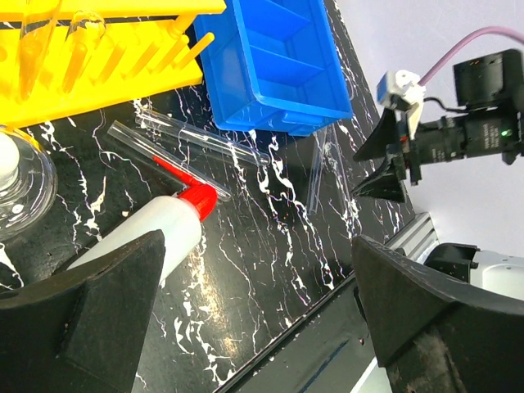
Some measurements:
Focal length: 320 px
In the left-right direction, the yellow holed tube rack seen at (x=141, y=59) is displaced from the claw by 4.5 inches to the left.
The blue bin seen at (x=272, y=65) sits 13.9 inches from the gripper's fingertips.
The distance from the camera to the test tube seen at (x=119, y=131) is 12.1 inches.
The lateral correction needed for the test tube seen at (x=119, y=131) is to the left.
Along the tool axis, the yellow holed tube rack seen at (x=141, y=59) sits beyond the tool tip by 8.4 inches.
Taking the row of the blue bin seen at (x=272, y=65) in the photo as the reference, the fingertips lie below it.
